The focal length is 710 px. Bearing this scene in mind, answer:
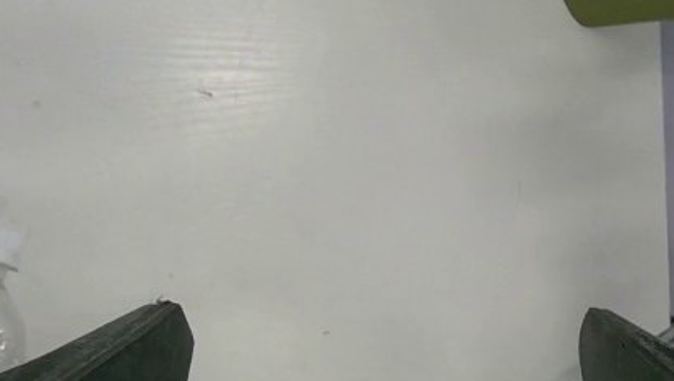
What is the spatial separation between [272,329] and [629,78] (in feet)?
1.672

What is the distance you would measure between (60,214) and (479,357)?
0.353 metres

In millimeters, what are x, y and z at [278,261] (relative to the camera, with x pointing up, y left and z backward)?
(-44, 35, -437)

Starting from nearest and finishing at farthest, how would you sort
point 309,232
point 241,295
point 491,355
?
point 241,295 → point 309,232 → point 491,355

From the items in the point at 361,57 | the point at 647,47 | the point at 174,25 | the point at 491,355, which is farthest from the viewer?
the point at 647,47

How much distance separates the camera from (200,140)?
40.2cm

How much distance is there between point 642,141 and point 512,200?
0.843 ft

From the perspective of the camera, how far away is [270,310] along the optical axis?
43.1cm

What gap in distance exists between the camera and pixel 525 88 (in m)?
0.610

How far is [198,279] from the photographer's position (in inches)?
15.78

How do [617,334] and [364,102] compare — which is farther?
[364,102]

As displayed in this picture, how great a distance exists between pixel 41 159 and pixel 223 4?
5.30 inches

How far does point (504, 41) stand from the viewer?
58.8 cm

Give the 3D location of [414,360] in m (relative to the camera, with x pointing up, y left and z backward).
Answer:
(-0.128, -0.059, -0.517)

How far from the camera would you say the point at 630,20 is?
63.2 cm

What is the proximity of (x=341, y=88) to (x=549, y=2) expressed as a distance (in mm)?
269

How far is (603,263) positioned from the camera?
0.706m

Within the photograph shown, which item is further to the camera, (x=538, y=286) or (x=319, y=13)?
(x=538, y=286)

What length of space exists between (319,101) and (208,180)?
3.76 inches

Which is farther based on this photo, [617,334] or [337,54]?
[337,54]

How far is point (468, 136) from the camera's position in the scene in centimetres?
55.8

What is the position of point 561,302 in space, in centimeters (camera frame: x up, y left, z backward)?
(-10.7, -21.5, -65.1)

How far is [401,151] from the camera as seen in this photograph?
0.508m
